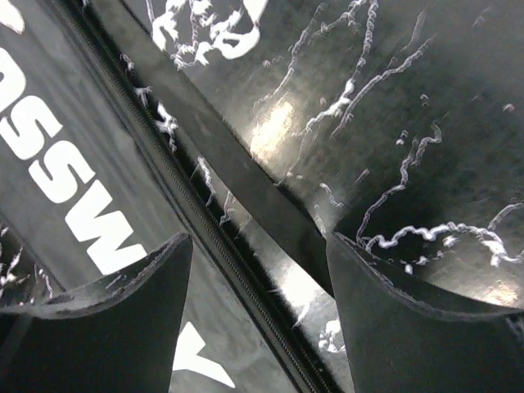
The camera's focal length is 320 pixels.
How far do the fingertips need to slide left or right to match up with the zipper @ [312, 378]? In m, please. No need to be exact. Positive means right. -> 0.03
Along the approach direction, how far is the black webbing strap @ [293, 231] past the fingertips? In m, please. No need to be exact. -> 0.01
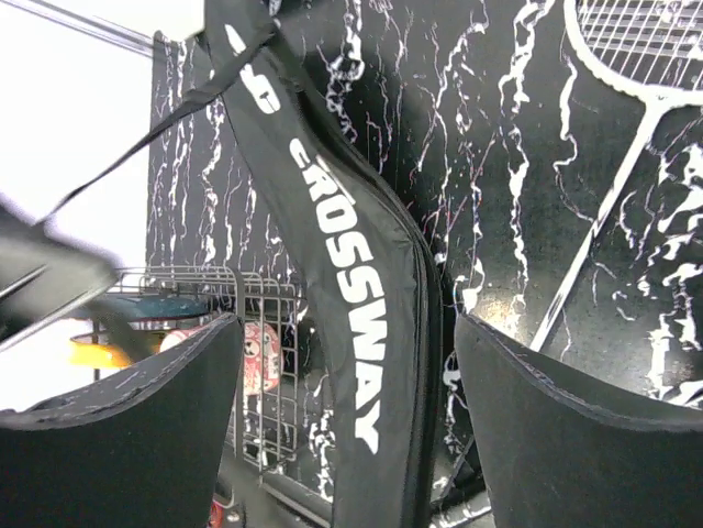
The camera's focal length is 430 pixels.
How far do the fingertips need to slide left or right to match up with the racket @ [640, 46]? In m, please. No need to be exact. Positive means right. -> 0.21
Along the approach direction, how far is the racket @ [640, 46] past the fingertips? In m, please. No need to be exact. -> 0.23
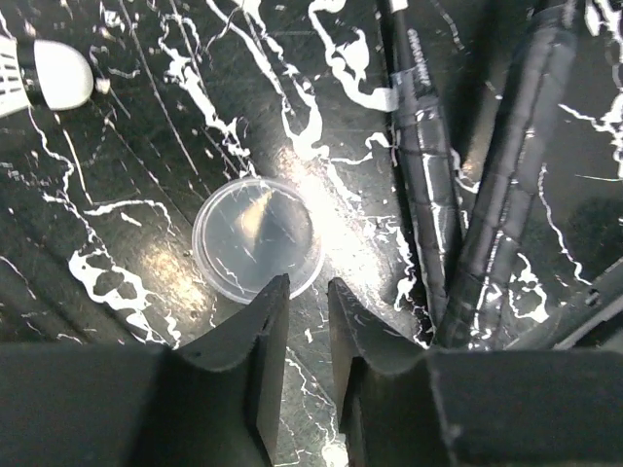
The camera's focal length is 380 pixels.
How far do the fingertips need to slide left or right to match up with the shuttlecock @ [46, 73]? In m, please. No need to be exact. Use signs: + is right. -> -0.11
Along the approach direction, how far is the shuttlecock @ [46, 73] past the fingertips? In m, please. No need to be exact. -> 0.07
